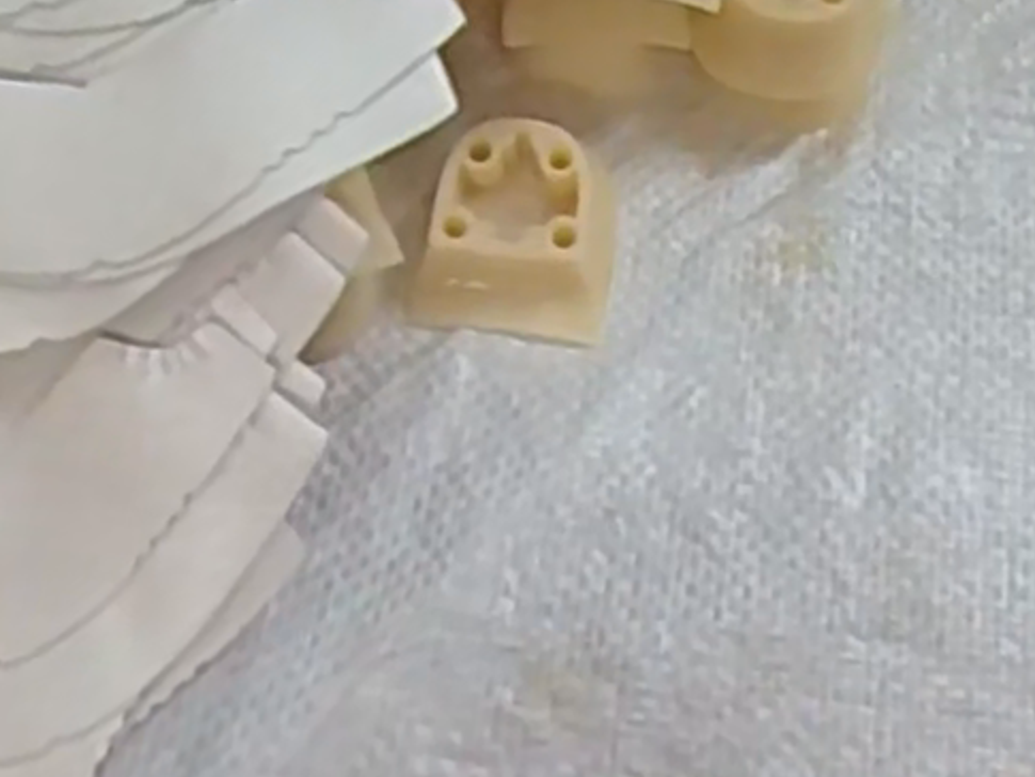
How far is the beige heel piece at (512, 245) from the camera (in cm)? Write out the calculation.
Endpoints: (516, 118), (516, 335)
Physical size ≈ 4.3 cm
Size in pixels = 335 - 118 = 217 px
Focal length ≈ 1470 px
Depth = focal length × physical size / size in pixels = 1470 × 4.3 / 217 = 29.1 cm
